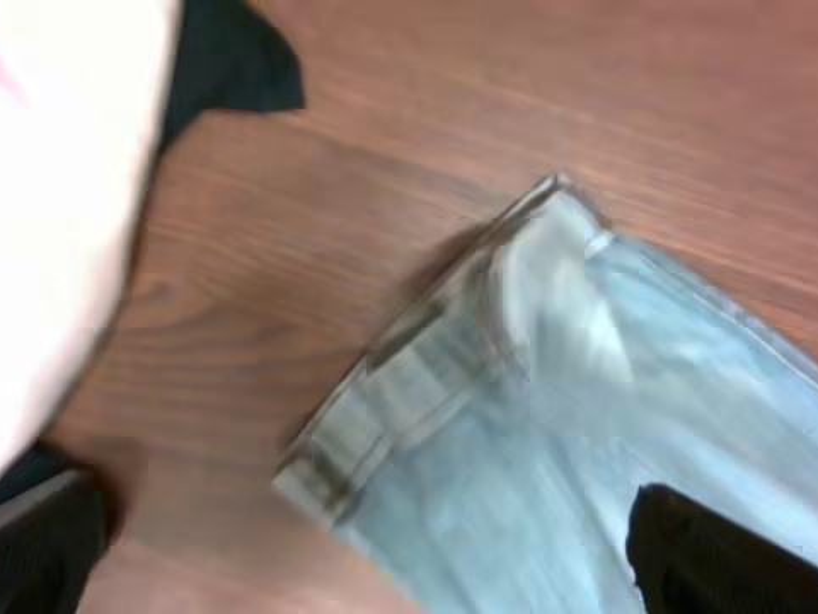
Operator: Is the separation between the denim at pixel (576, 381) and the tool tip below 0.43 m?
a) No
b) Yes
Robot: b
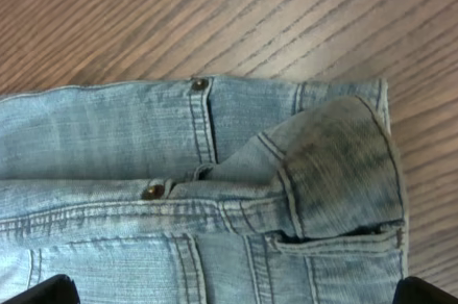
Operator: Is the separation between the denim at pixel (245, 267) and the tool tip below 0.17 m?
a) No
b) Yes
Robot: b
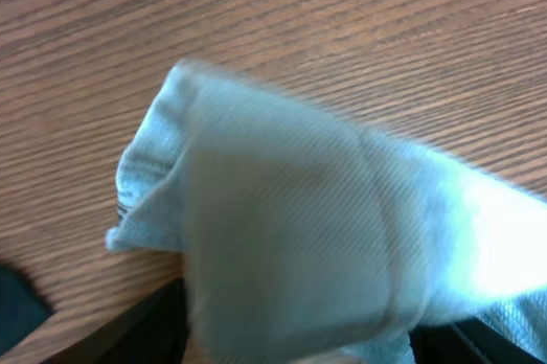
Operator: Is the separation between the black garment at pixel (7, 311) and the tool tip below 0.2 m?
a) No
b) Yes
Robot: b
